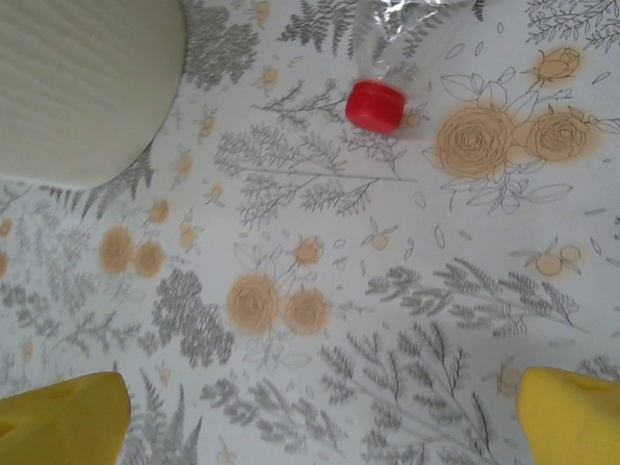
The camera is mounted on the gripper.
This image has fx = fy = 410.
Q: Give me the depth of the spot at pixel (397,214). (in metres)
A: approximately 0.240 m
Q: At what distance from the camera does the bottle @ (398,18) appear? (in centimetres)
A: approximately 25.8 cm
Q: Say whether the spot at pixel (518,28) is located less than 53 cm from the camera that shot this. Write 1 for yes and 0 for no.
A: 1
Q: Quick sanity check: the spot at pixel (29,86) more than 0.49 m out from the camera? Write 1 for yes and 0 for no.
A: 0
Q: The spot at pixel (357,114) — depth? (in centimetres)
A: approximately 22.1 cm
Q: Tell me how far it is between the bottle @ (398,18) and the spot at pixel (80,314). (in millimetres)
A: approximately 344 mm
